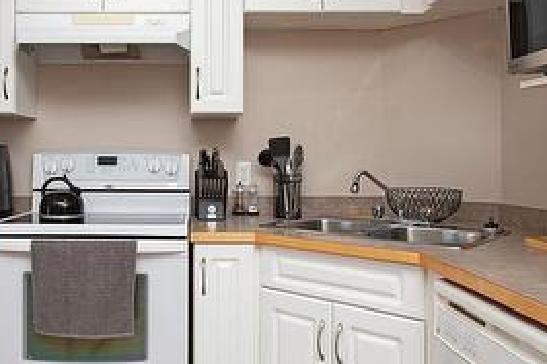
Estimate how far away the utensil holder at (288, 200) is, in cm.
277.3
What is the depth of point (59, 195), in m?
2.492
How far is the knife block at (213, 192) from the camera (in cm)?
268.0
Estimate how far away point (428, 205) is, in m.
2.508
